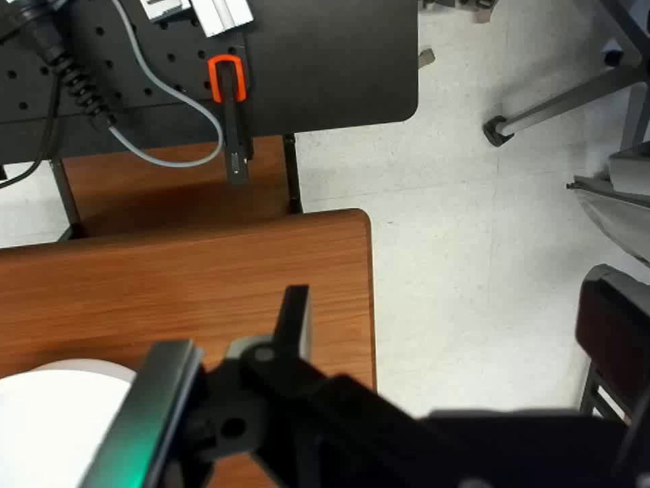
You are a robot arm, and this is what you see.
Operator: Give me the direct distance from the point at (110, 306) to the point at (23, 384). Give it in mm.
Robot: 91
Operator: The point at (157, 139) — depth? Give it in mm.
Robot: 446
Operator: 2000 mm: is the point at (375, 179) farther than that from the camera?
Robot: no
Operator: How much depth separates the point at (110, 306) from the point at (481, 87)? Give it in mm.
Robot: 706
Operator: The point at (120, 465) or the point at (23, 384), farther from camera?
Robot: point at (23, 384)
Operator: Compute the depth of the point at (287, 74) in camera coordinates. Give it in mm.
Robot: 430
